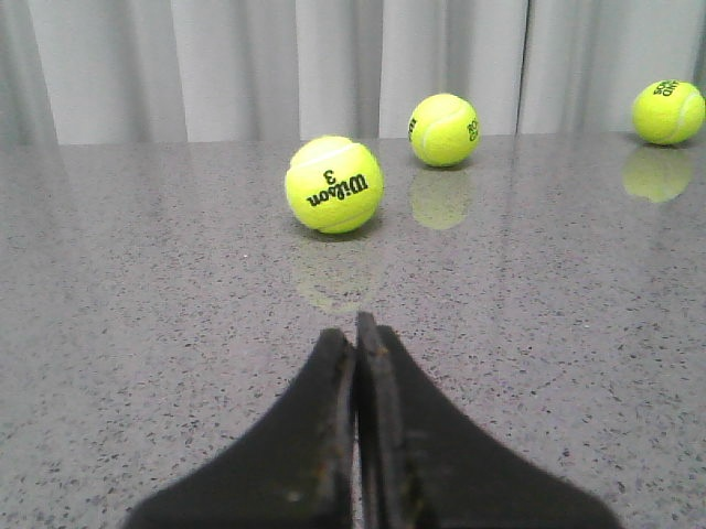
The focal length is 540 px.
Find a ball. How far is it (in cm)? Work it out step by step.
Pixel: (334, 181)
Edge pixels: (289, 168), (379, 201)
Size in pixels = √((379 - 289)² + (201 - 168)²) = 96 px
Real size ≈ 6.8 cm
Depth = focal length × real size / size in pixels = 540 × 6.8 / 96 = 38.2 cm
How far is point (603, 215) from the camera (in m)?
0.410
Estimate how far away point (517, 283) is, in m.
0.321
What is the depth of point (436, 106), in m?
0.513
